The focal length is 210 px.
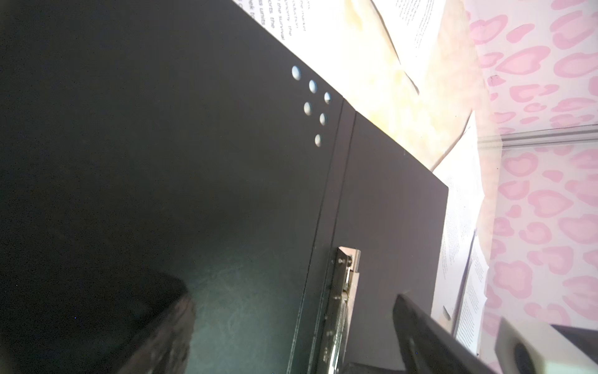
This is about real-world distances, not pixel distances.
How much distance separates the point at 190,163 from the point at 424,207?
281 millimetres

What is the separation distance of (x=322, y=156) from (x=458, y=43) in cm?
36.8

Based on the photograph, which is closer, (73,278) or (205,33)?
(73,278)

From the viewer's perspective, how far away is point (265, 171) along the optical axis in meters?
0.121

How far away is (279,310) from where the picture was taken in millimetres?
130

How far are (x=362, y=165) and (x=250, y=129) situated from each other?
10.6 cm

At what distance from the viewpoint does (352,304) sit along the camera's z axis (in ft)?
0.531

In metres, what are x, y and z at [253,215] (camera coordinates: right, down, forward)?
(-0.021, 0.015, 0.117)

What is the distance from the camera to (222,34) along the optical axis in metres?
0.103

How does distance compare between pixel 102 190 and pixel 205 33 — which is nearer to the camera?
pixel 102 190

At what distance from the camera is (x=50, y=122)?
0.226 ft

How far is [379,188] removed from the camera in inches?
7.75

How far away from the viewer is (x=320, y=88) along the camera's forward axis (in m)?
0.146

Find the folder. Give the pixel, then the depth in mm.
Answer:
[194, 162], 97 mm

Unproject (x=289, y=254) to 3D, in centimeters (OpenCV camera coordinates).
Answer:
(-0.1, 4.0, 13.3)

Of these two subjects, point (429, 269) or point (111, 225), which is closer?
point (111, 225)

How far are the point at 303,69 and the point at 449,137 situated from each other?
1.008 ft

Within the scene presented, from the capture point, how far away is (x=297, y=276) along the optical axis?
0.138 m
